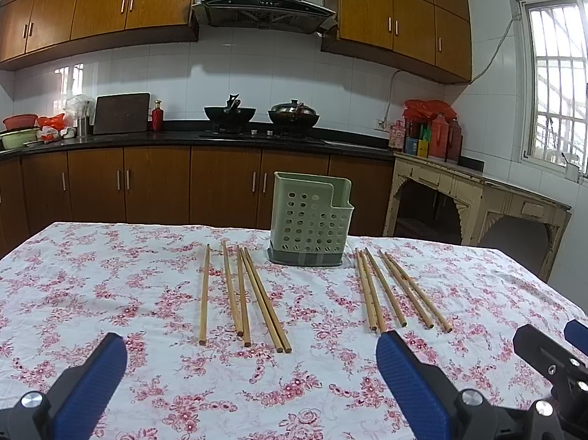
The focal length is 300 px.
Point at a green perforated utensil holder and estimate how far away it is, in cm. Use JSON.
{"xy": [311, 221], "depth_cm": 47.7}
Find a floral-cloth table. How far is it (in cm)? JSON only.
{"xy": [155, 398], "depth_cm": 23.7}
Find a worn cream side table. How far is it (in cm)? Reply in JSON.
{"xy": [474, 197], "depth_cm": 90.6}
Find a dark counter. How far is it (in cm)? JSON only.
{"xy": [155, 141], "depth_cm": 150.2}
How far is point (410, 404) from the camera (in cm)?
8.1
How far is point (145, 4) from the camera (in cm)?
130.2
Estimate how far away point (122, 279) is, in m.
0.416
